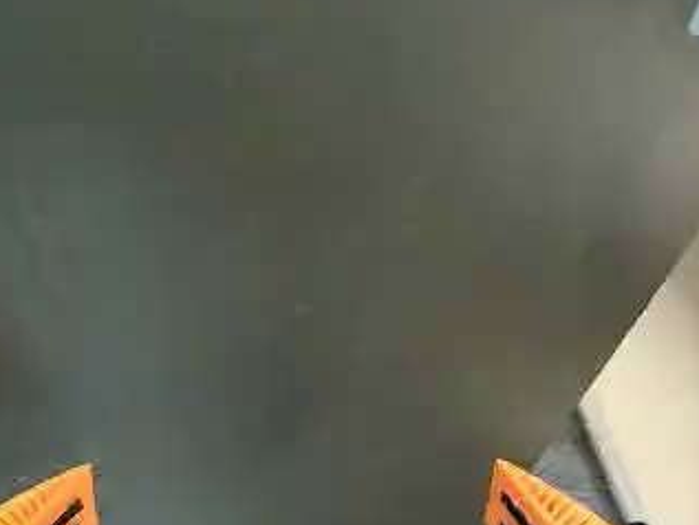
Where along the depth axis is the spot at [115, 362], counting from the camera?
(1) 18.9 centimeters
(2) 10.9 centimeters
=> 1
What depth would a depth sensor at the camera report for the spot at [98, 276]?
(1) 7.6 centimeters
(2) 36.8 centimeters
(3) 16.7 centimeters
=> 3
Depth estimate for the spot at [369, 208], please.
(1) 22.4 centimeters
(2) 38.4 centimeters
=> 1
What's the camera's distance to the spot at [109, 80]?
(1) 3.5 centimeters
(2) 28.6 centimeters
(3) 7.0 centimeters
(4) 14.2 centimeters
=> 4
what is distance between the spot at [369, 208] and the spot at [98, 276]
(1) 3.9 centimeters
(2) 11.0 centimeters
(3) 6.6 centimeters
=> 2
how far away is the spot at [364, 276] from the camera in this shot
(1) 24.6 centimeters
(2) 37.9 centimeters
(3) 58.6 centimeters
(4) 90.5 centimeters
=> 1
